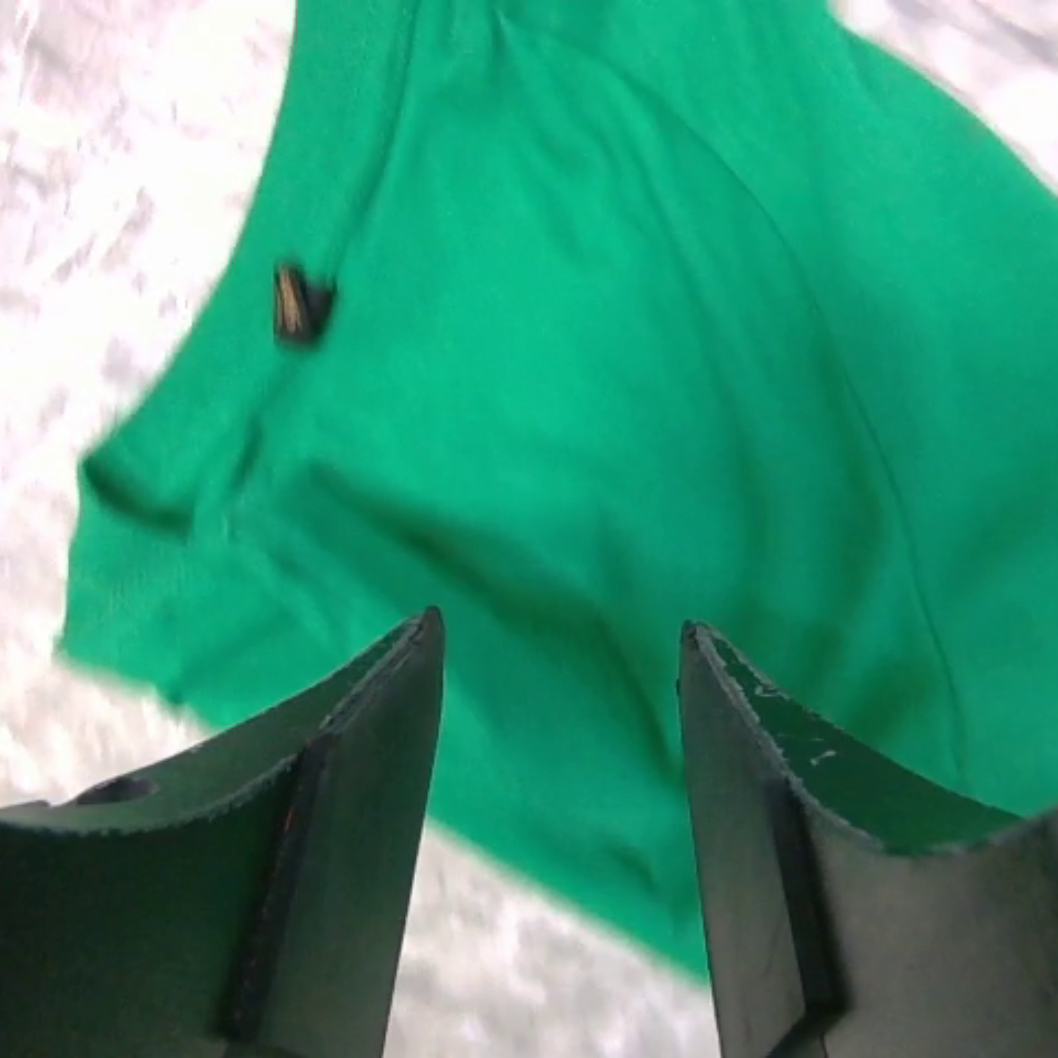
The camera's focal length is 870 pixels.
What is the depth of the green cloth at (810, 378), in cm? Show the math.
True size: about 21.3 cm
Endpoints: (554, 889), (950, 101)
Size in pixels = sqrt((950 - 554)^2 + (889 - 101)^2) = 882 px
Depth = focal length * true size / size in pixels = 870 * 21.3 / 882 = 21.0 cm
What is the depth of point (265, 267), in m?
0.201
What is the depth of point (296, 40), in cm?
18.8
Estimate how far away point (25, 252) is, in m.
0.206
